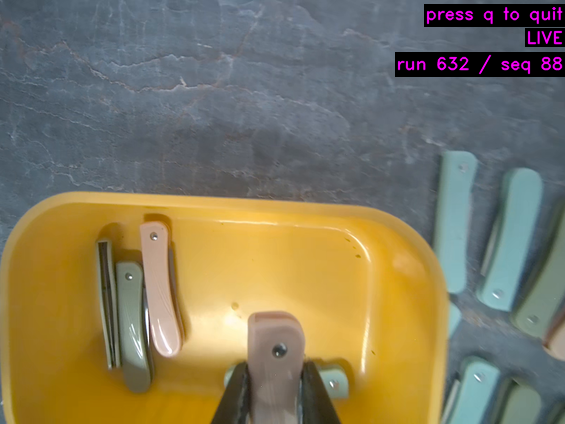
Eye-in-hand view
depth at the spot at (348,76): 18.4 cm.
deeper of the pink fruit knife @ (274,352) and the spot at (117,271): The spot at (117,271).
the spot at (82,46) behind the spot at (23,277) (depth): 5.0 cm.
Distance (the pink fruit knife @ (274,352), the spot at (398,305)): 11.8 cm.
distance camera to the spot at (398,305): 16.7 cm.
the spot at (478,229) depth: 18.8 cm.
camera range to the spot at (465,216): 17.9 cm.
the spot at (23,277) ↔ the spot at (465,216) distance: 29.3 cm.
